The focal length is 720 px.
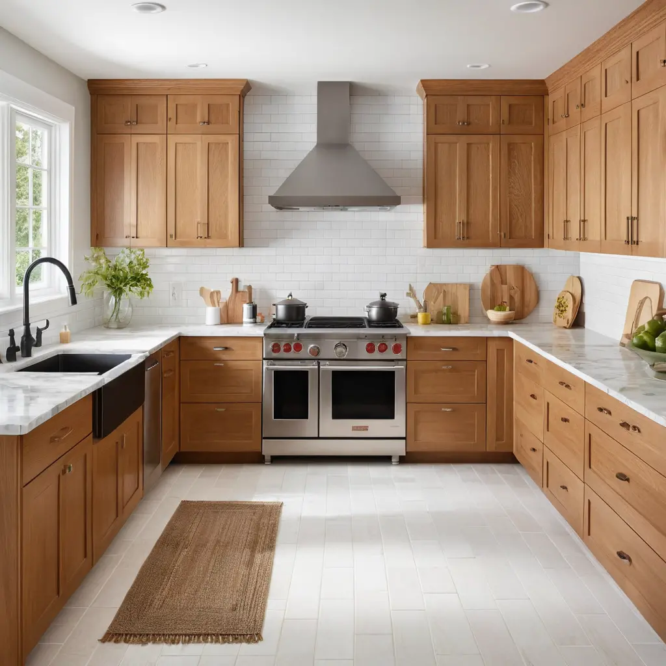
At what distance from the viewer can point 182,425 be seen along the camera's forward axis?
5.12m

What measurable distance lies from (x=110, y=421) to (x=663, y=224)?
2749 millimetres

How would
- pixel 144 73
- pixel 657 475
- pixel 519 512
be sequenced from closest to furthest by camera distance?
1. pixel 657 475
2. pixel 519 512
3. pixel 144 73

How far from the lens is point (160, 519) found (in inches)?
159

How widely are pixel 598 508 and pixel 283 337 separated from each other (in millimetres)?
2462

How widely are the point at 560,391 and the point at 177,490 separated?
7.89 ft

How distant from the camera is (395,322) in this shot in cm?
535

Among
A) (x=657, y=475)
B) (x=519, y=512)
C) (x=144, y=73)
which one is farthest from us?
(x=144, y=73)

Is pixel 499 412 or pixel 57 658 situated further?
pixel 499 412

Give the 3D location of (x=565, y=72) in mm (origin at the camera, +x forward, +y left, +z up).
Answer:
(4750, -1525, 1709)

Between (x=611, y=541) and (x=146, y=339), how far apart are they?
295 centimetres

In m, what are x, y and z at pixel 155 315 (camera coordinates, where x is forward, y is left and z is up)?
(5.68, 1.39, 0.14)

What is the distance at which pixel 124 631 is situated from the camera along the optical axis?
283cm

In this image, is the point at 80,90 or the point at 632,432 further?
the point at 80,90

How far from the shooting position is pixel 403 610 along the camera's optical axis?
3033mm

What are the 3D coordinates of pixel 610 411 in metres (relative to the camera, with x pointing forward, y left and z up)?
(3.14, -1.20, -0.34)

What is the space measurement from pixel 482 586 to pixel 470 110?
3444 millimetres

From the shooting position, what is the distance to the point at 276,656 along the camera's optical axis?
8.77 ft

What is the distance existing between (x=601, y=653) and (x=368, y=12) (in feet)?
10.1

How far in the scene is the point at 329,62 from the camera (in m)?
4.73

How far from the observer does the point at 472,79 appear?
5.17 meters

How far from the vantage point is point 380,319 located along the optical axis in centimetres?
529

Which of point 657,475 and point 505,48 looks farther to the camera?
point 505,48
